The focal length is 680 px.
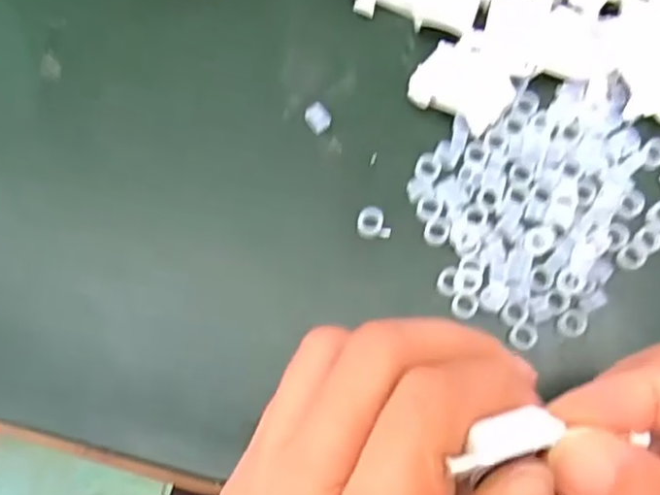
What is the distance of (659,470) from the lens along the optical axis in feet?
0.476

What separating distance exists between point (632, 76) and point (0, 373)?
24.2 centimetres

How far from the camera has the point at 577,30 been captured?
0.799 feet

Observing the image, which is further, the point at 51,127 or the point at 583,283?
the point at 51,127

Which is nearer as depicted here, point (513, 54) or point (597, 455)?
point (597, 455)

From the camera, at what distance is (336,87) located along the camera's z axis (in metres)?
0.255

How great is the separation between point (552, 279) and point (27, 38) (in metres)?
0.216

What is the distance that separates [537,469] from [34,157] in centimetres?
20.8

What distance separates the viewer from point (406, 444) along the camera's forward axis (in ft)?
0.465

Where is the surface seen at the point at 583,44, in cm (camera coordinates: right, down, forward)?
(9.1, -7.3, 24.2)

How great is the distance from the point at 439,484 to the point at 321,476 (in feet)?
0.086

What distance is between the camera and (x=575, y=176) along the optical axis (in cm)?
23.8

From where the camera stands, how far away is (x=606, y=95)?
0.783 feet

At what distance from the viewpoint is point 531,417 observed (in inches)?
5.86

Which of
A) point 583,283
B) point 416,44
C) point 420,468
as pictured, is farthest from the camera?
point 416,44

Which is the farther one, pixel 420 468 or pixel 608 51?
pixel 608 51

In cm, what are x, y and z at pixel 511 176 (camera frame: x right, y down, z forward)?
(6.4, -2.5, 23.9)

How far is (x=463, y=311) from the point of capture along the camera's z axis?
0.230 meters

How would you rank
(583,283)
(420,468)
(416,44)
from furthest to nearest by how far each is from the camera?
(416,44) > (583,283) > (420,468)

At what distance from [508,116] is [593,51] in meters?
0.038

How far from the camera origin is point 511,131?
243 mm

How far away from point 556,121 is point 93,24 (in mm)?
180

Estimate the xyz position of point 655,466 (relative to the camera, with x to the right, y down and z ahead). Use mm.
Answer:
(72, 48, 146)
